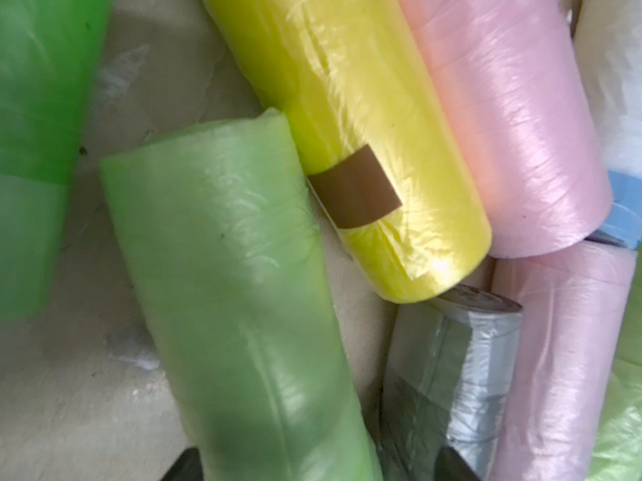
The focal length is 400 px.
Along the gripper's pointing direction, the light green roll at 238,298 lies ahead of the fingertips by 0.4 in.
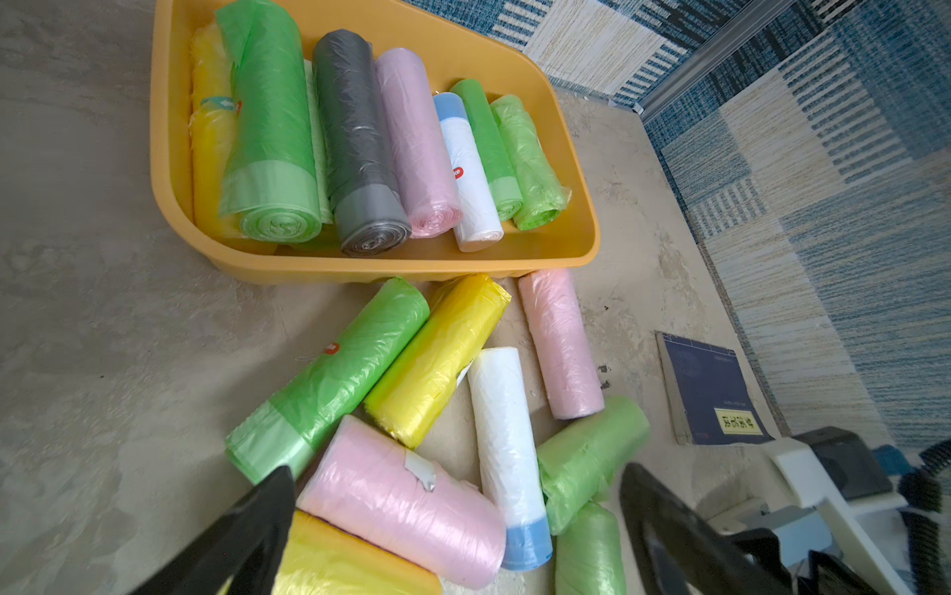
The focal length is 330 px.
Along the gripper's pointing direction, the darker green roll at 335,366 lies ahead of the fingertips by 4.1 in.
